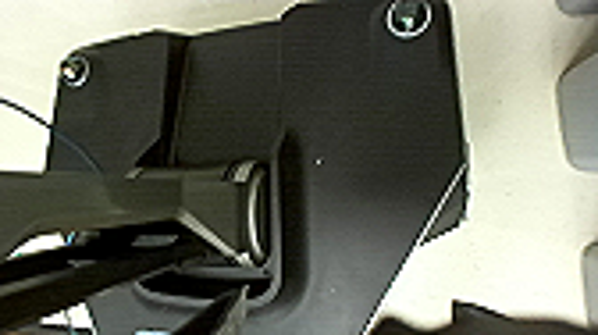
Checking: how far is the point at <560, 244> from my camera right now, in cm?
About 59.4cm
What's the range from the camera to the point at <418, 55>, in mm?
About 410mm
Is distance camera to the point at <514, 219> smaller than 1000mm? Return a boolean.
True
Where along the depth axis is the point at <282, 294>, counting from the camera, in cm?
About 38.7cm
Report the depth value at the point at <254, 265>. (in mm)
About 363mm
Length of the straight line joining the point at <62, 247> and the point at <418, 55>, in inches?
About 17.0in
